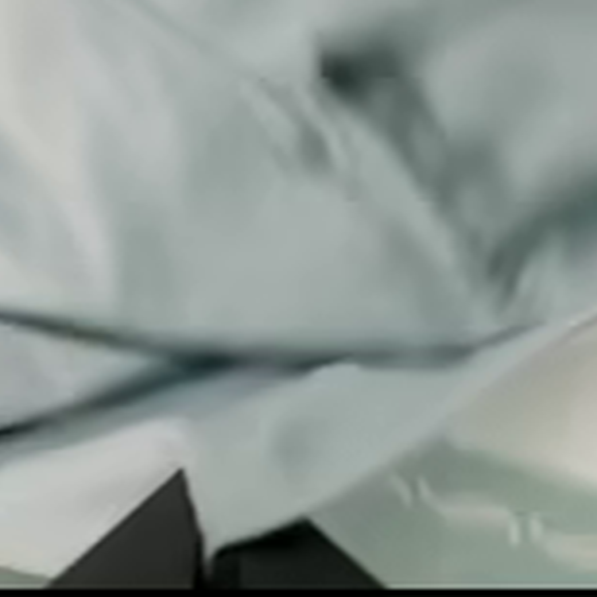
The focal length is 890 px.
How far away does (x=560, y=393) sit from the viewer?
26.0 cm

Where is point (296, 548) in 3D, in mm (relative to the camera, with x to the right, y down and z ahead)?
(0, 41, 145)

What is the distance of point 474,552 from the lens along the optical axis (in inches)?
11.20

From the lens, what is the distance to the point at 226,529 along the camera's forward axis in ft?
0.563

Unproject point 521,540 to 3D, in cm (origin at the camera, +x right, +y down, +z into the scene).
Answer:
(6.7, 7.3, 27.6)

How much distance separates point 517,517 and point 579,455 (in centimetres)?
2.9

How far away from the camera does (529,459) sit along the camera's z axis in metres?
0.270

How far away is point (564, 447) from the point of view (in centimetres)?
26.3

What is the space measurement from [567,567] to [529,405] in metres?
0.051

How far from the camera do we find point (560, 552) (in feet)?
0.892

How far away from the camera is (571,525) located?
0.268 metres

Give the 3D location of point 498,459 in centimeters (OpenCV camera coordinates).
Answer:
(6.0, 4.8, 27.5)

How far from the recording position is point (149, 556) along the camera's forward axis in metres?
0.139

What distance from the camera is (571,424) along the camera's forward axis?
26.1 cm
